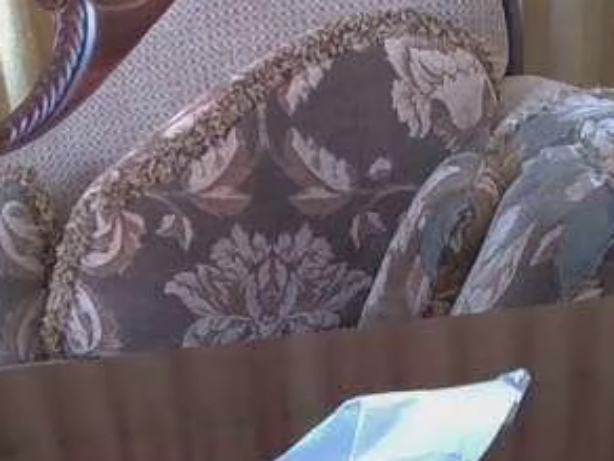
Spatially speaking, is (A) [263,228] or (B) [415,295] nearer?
(B) [415,295]

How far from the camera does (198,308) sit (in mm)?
1245

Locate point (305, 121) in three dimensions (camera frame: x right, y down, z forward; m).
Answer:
(-0.001, -0.162, 1.265)

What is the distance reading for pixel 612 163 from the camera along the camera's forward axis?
0.990 m

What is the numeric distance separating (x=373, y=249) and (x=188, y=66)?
46.7 centimetres

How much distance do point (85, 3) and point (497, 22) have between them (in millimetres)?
724

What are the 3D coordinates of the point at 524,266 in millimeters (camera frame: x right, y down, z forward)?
(206, 35, 781)

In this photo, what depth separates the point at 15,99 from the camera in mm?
2013

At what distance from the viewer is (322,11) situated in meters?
1.418

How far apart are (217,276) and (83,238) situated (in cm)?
21.8

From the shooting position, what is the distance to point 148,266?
1246 mm

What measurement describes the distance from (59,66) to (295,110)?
1.609 ft

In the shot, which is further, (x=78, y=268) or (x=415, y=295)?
(x=78, y=268)

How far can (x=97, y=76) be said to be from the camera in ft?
4.904

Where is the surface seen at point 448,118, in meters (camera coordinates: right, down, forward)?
(0.213, -0.165, 1.266)

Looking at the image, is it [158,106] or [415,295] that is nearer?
[415,295]

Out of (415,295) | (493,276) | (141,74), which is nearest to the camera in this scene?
(493,276)

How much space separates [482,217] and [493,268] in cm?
12.3

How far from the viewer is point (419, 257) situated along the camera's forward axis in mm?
968

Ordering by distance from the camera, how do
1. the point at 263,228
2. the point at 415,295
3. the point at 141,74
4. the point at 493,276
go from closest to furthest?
the point at 493,276 → the point at 415,295 → the point at 263,228 → the point at 141,74

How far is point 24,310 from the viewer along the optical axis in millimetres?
1308

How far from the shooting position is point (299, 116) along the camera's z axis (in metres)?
1.265

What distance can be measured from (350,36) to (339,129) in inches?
5.41
